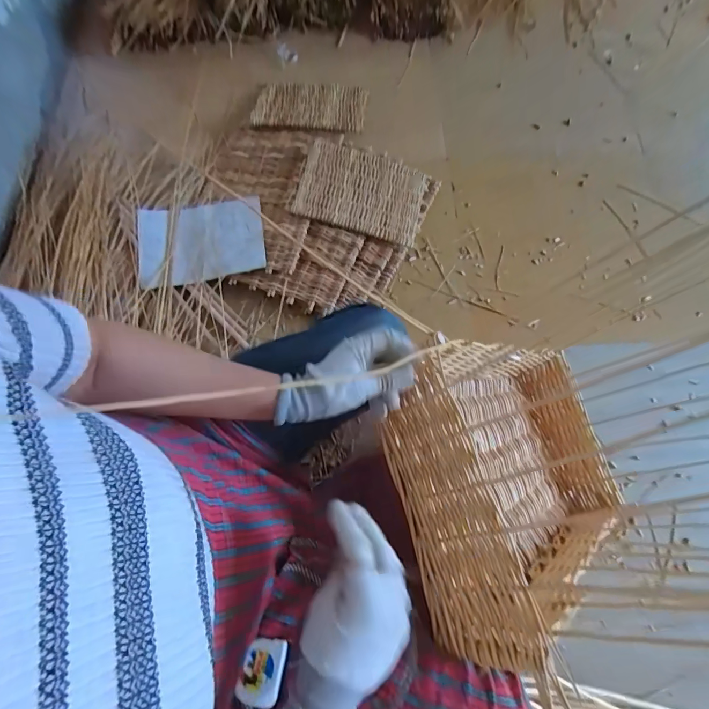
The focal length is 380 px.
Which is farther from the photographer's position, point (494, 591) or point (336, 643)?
point (494, 591)

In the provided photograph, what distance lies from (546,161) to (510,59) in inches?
19.04

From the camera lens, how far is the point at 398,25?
1.261 meters

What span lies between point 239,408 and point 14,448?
0.227 metres

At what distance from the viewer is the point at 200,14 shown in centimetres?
111.6

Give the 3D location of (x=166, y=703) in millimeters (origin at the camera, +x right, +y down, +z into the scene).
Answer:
(-99, 183, 200)

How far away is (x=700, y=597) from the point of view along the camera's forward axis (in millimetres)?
784

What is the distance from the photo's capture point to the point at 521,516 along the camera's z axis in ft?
2.103

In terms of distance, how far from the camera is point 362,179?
990mm

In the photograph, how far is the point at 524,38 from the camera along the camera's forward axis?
1.253 m

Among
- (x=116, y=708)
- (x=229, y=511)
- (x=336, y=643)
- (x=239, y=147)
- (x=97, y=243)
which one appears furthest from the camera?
(x=239, y=147)

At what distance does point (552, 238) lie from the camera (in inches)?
40.30

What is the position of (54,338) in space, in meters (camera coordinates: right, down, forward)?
(-0.230, -0.012, 0.293)

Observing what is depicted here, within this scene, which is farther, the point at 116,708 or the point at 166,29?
the point at 166,29

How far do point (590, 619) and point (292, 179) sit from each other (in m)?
1.190

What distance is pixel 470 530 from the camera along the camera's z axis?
16.39 inches

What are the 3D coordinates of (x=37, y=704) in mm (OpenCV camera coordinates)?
(-128, 142, 155)

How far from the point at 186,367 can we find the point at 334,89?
3.498 ft

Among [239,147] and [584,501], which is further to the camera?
[239,147]

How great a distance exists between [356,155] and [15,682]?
3.631 ft

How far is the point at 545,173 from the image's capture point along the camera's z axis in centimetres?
106.9

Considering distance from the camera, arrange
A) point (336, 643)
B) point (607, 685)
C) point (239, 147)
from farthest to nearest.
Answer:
point (239, 147) > point (607, 685) > point (336, 643)

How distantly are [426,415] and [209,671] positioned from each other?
12.27 inches
